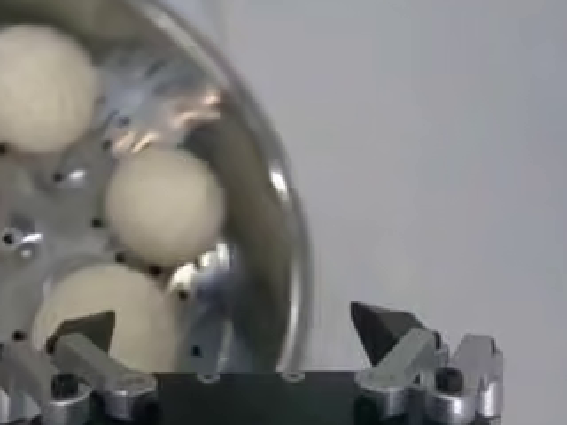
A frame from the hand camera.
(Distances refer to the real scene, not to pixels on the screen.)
The direct distance between the point at <170, 305> and the point at <172, 133> works out to 4.3 inches.
Between the point at <234, 406> and the point at <172, 133>, the object deeper in the scene is the point at <172, 133>.
Measured from the camera, the point at <475, 89> is 19.3 inches away.
The distance between the lens and the point at <170, 305> is 13.3 inches.
The direct distance between the point at <433, 417> and the point at <475, 89> works out to 15.1 inches.
Weighing the point at <433, 417> against the point at <126, 255> for camera distance, the nearer is the point at <433, 417>.
The z-distance from the camera to the point at <225, 162> is 14.3 inches.
